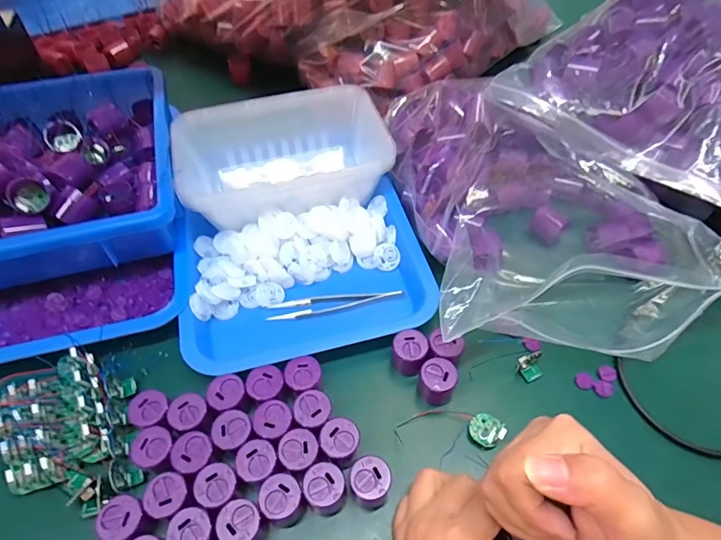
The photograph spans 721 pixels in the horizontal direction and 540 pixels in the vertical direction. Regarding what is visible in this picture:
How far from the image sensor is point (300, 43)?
59.0cm

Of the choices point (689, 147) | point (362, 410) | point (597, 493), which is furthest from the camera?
point (689, 147)

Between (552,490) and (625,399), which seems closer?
(552,490)

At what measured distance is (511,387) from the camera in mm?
385

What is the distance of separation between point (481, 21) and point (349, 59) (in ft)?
0.580

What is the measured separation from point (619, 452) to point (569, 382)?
61 millimetres

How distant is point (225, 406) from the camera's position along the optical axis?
0.349 meters

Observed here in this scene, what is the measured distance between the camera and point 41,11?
0.685m

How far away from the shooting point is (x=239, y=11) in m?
0.623

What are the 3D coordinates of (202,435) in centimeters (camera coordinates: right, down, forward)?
(-11.5, 12.0, 33.7)

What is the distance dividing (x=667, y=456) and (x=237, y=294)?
0.375m

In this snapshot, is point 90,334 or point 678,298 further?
point 678,298

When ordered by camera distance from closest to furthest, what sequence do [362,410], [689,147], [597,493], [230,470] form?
[597,493]
[230,470]
[362,410]
[689,147]

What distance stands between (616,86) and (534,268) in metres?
0.193

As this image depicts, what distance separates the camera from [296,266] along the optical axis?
0.446m

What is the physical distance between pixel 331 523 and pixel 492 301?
0.758ft

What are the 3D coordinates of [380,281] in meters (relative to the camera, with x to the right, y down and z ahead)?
(0.019, 0.011, 0.449)

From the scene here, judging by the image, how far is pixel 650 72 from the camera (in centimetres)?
44.5

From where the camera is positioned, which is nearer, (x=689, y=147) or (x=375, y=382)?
(x=375, y=382)

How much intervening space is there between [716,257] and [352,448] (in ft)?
1.098

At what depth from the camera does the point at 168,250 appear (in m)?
0.430

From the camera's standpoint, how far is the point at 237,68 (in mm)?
658

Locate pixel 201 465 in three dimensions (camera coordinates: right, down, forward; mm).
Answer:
(-112, 137, 325)
